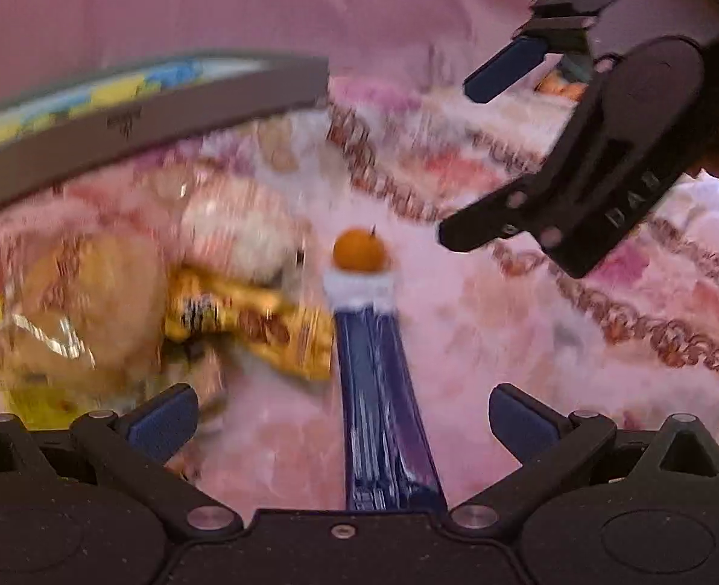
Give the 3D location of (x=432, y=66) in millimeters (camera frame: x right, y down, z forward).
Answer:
(118, -356, 645)

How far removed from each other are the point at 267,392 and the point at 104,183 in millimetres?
163

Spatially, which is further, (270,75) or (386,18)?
(386,18)

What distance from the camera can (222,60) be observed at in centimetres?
44.5

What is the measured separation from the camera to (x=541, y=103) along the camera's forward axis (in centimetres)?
62.6

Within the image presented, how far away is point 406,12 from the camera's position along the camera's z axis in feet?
2.041

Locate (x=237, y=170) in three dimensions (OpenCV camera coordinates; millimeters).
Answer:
(-85, -85, 300)

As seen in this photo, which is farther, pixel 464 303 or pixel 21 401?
pixel 464 303

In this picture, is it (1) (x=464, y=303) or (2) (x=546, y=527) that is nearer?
(2) (x=546, y=527)

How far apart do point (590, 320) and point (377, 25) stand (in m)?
0.573

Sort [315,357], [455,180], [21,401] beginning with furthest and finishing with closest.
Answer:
1. [455,180]
2. [315,357]
3. [21,401]

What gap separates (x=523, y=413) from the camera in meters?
0.113

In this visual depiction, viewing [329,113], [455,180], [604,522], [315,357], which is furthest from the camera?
[455,180]

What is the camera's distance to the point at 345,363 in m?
0.234

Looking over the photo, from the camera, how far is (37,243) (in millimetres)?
209

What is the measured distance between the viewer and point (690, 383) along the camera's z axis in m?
0.246

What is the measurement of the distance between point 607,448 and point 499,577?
0.153ft

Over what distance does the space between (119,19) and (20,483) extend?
20.98 inches

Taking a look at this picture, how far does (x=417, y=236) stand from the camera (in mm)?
341

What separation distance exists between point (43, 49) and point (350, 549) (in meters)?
0.523

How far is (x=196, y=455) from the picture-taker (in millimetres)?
192

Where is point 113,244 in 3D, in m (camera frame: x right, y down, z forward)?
(-0.111, -0.021, 0.182)

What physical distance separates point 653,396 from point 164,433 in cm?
27.3
